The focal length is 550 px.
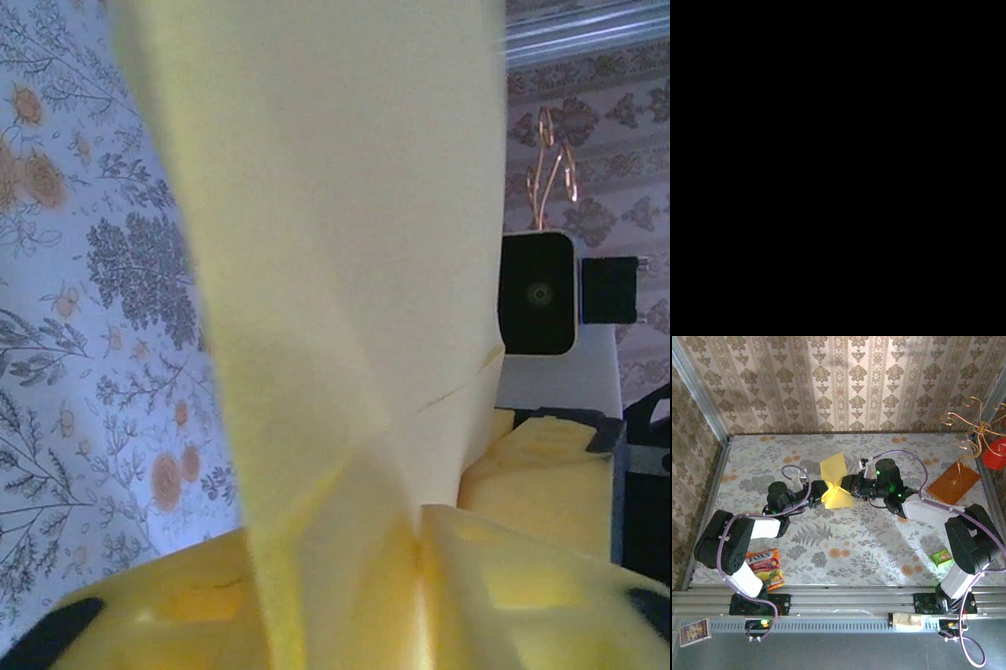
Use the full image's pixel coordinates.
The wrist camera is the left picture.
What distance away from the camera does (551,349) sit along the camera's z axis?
0.576ft

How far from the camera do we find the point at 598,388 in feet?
0.559

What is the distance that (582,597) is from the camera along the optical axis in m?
0.062

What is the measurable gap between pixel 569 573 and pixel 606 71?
2.841ft

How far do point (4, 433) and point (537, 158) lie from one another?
745 millimetres

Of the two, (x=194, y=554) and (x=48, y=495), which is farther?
(x=48, y=495)

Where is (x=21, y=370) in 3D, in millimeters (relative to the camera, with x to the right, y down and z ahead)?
(-147, 17, 259)

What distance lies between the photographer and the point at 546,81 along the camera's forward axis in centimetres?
77.1

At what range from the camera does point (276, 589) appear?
0.067m

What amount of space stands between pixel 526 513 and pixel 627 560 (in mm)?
75

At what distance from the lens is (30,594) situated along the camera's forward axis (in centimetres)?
24.3

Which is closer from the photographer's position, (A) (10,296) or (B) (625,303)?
(B) (625,303)

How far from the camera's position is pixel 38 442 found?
10.32 inches

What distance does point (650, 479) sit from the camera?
0.164 m

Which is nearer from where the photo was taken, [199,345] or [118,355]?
[118,355]

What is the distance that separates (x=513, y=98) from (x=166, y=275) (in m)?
0.612

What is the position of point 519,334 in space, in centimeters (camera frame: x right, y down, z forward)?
(6.2, 0.0, 18.0)
